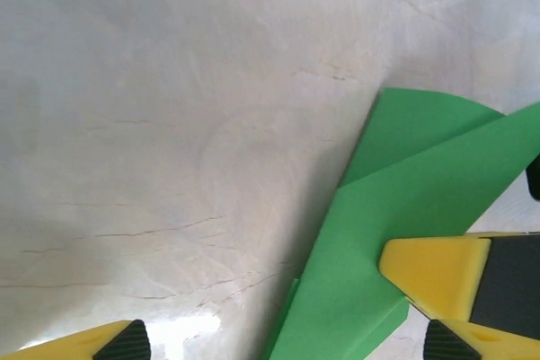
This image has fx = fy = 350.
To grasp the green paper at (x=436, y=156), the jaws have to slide right.
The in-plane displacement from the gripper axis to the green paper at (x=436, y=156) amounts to 2.7 in to the right and 0.9 in up.
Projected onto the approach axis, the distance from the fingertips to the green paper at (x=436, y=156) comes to 3.2 in.
